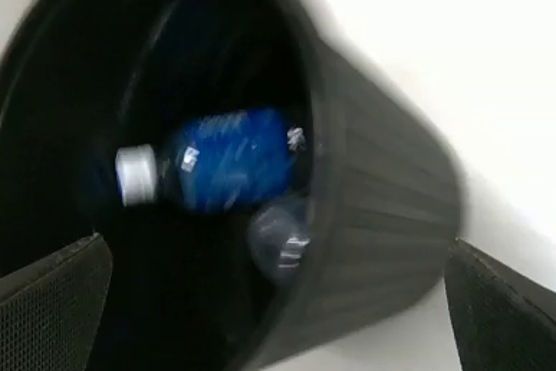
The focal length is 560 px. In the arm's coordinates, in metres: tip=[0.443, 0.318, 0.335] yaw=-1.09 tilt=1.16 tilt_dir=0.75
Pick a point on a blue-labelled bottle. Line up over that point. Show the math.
Blue-labelled bottle: at (233, 160)
Going straight down, the gripper lands at: (513, 281)
Offset right in the image ≈ -0.146 m
Offset up in the image ≈ 0.077 m
Image right, in the arm's axes = (cos(yaw), sin(yaw)) = (cos(-1.09), sin(-1.09)) = (0.462, -0.887)
Image up, in the arm's axes = (-sin(yaw), cos(yaw)) = (0.887, 0.462)
Move = offset right × image right + offset up × image up = -0.146 × (0.462, -0.887) + 0.077 × (0.887, 0.462) = (0.001, 0.165) m
Target = tip + move = (0.443, 0.318) + (0.001, 0.165) = (0.444, 0.483) m
Length of the move = √(0.001² + 0.165²) = 0.165 m
Lined up already (within 0.02 m)? 0.165 ≥ 0.02, so no
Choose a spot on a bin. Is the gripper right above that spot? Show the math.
Bin: at (170, 26)
Going straight down, the gripper lands at: (513, 281)
Offset right in the image ≈ -0.157 m
Offset up in the image ≈ 0.154 m
Image right, in the arm's axes = (cos(yaw), sin(yaw)) = (cos(-1.09), sin(-1.09)) = (0.462, -0.887)
Image up, in the arm's axes = (-sin(yaw), cos(yaw)) = (0.887, 0.462)
Move = offset right × image right + offset up × image up = -0.157 × (0.462, -0.887) + 0.154 × (0.887, 0.462) = (0.064, 0.210) m
Target = tip + move = (0.443, 0.318) + (0.064, 0.210) = (0.507, 0.528) m
Length of the move = √(0.064² + 0.210²) = 0.220 m
Lined up (within 0.02 m)? 0.220 ≥ 0.02, so no
